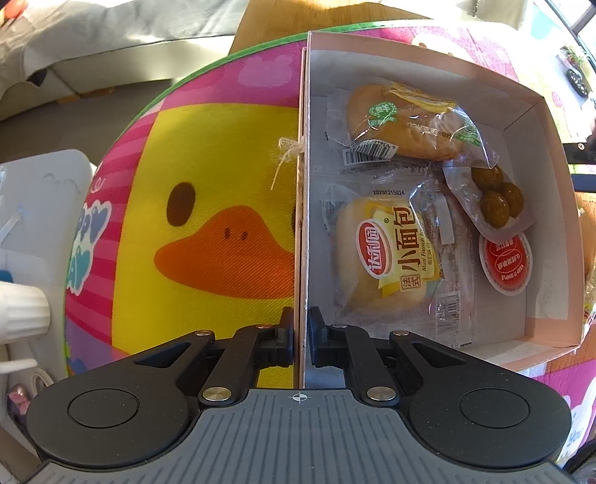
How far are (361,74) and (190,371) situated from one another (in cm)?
24.4

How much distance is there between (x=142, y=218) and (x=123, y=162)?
77 mm

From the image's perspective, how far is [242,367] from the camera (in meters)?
0.063

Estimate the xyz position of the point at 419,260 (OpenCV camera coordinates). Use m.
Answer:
(0.087, 0.008, 0.147)

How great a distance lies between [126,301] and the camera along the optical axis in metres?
0.162

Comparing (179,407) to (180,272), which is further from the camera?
(180,272)

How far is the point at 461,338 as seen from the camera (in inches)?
5.94

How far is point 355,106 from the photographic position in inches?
6.14

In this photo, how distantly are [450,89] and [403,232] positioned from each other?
17.3 centimetres

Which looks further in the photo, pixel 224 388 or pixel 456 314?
pixel 456 314

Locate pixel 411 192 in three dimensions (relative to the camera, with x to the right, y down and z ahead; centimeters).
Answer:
(9.3, -4.5, 16.5)

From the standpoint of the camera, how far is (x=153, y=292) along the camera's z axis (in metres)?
0.165

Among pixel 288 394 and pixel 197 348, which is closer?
pixel 288 394

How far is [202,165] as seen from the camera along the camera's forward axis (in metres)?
0.180

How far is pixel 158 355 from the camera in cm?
6.5

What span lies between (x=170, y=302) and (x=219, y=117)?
175 mm

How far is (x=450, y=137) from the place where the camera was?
140mm
